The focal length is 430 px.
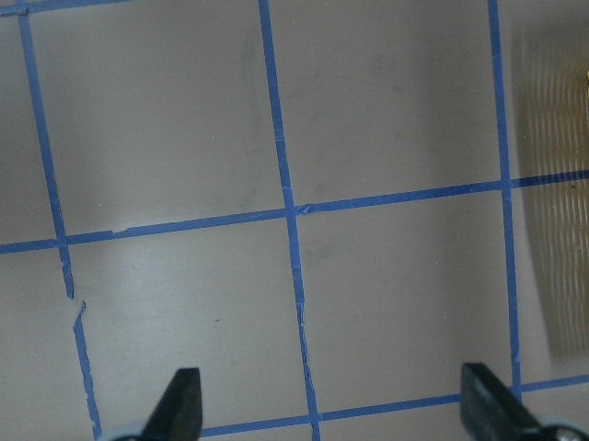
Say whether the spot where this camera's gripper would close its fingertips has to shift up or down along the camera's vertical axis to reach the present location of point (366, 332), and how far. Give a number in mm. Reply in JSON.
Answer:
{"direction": "down", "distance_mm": 68}

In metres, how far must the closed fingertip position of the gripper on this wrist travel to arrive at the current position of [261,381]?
0.351

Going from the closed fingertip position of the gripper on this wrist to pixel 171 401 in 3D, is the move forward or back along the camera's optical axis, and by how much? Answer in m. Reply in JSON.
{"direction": "back", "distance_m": 0.039}

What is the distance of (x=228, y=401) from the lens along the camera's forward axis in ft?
1.592

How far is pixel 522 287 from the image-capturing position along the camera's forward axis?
1.582ft

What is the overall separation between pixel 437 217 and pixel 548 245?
0.433 feet

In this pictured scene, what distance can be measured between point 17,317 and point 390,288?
409 mm

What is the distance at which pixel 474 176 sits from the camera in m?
0.465

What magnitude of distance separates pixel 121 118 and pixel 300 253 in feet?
0.769

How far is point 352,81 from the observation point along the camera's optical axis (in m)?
0.448

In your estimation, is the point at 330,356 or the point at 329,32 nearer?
the point at 329,32

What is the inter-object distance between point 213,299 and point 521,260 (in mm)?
345

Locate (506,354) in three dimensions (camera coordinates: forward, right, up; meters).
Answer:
(0.492, 0.242, -0.154)

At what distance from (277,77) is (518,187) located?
0.942ft

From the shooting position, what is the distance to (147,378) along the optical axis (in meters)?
0.478

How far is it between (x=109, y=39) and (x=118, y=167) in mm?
130

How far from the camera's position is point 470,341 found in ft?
1.601

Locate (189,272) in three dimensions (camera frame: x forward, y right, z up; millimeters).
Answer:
(465, -117, -56)

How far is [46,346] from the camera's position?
1.537ft

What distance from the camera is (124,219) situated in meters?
0.455

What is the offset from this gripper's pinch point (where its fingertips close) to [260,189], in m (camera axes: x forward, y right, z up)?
(0.297, -0.050, 0.091)

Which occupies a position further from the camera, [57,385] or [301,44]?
[57,385]

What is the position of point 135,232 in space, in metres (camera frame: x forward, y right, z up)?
(0.458, -0.172, -0.013)

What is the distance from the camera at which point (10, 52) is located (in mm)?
430
